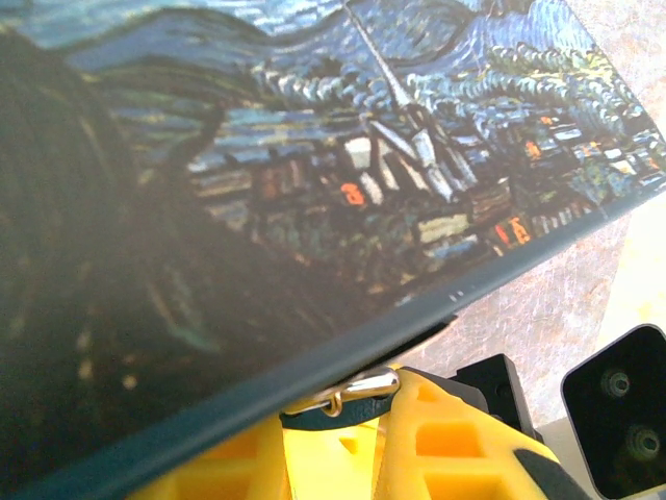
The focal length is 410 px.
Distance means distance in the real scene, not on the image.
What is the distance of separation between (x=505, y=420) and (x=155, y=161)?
0.156 m

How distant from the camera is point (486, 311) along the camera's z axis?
1.056 feet

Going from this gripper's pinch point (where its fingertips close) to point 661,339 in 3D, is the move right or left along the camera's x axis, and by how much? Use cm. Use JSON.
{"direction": "right", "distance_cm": 9.5}

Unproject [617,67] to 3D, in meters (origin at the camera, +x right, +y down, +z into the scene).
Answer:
(0.273, -0.173, 0.382)

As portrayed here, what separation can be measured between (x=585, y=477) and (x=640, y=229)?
0.557 meters

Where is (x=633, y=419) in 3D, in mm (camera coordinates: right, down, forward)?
(91, 50, 120)

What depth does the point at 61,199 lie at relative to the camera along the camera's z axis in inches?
2.14

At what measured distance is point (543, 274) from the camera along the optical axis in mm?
374

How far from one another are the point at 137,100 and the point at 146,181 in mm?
14

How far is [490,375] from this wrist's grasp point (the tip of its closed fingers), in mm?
102

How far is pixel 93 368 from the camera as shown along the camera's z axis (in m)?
0.051

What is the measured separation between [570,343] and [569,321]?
34 millimetres

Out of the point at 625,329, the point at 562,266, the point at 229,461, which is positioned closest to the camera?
the point at 229,461

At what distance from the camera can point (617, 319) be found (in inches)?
22.47

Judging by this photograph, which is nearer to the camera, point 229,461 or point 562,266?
point 229,461

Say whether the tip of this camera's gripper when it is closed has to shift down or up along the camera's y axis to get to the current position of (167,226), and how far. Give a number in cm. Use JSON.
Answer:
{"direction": "up", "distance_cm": 3.8}

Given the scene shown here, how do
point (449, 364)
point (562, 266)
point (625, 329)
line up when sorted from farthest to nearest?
point (625, 329) → point (562, 266) → point (449, 364)

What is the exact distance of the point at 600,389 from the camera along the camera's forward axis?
5.10 inches

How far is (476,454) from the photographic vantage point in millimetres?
63

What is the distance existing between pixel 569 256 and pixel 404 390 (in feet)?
1.297

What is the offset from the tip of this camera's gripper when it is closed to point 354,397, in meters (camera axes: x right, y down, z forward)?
(0.004, -0.006, -0.012)

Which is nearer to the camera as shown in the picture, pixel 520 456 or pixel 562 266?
pixel 520 456

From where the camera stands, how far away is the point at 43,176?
5.4 cm

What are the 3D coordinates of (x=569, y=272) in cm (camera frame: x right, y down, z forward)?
(24.6, 2.2, 41.3)

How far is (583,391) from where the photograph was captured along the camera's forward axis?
134 mm

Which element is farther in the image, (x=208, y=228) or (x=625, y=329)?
(x=625, y=329)
